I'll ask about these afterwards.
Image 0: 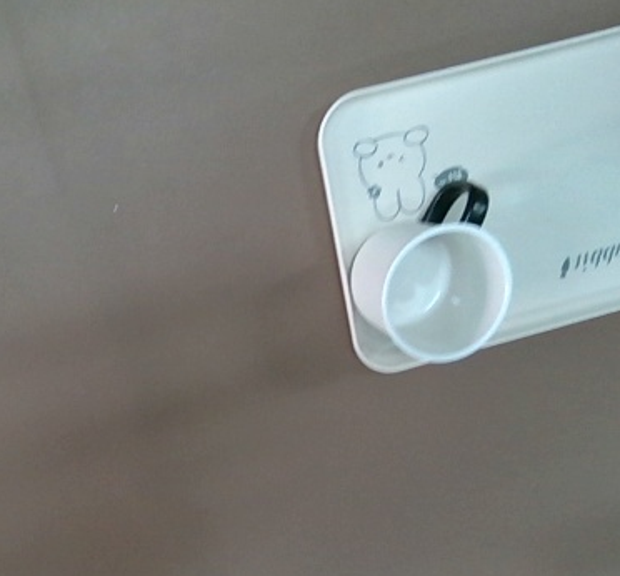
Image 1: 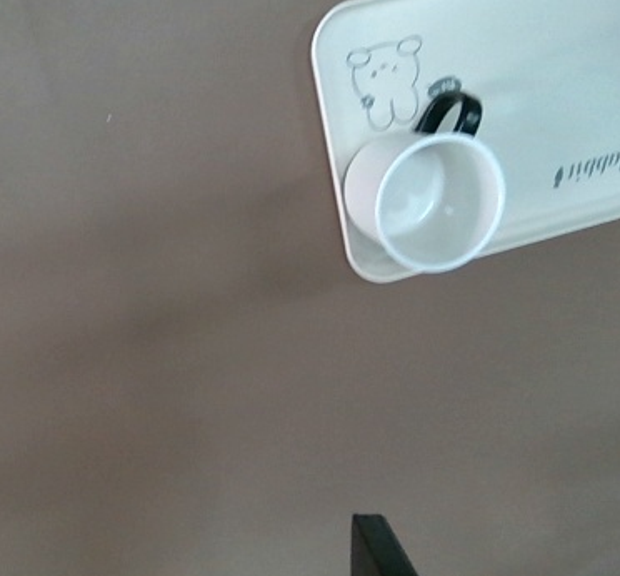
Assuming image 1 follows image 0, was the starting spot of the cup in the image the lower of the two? Yes
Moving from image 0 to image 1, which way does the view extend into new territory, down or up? Down
